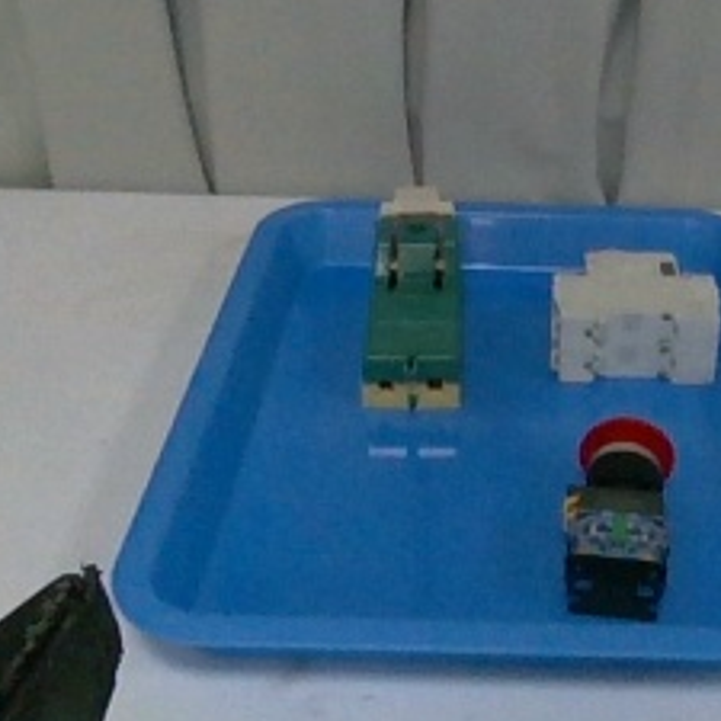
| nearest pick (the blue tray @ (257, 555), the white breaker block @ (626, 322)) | the blue tray |
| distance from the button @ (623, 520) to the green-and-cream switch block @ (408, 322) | 16.3cm |
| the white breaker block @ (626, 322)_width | 7.5cm |
